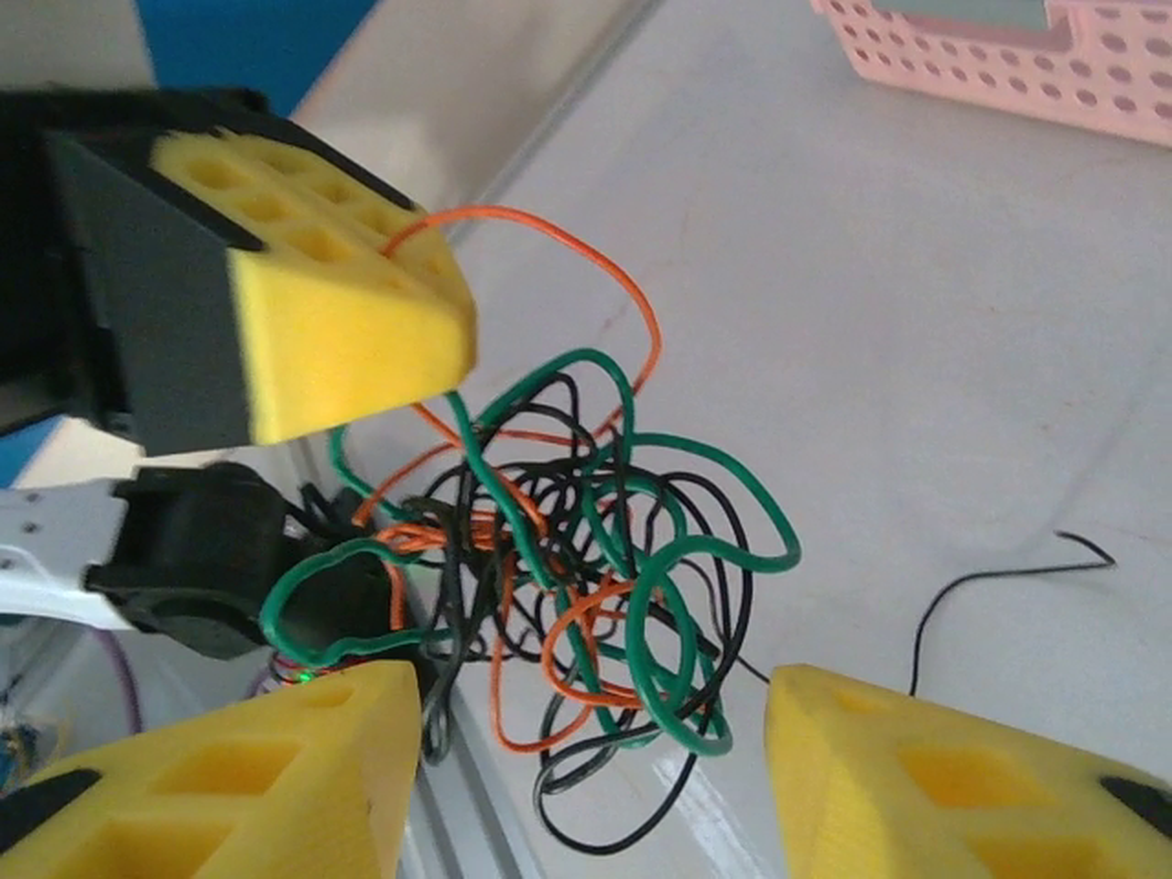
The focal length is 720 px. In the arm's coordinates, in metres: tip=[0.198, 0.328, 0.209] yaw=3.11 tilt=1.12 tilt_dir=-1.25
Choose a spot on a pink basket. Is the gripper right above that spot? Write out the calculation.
Pink basket: at (1096, 72)
Spot straight below the gripper: (942, 802)
Offset right in the image: about 0.117 m
Offset up in the image: about 0.230 m
Image right, in the arm's axes = (cos(yaw), sin(yaw)) = (cos(3.11), sin(3.11)) = (-1.000, 0.032)
Image up, in the arm's axes = (-sin(yaw), cos(yaw)) = (-0.032, -1.000)
Move = offset right * image right + offset up * image up = 0.117 * (-1.000, 0.032) + 0.230 * (-0.032, -1.000) = (-0.124, -0.226) m
Goal = tip + move = (0.198, 0.328) + (-0.124, -0.226) = (0.074, 0.102) m
Length of the move = sqrt((-0.124)^2 + (-0.226)^2) = 0.258 m
Lined up (within 0.02 m)? 0.258 >= 0.02, so no
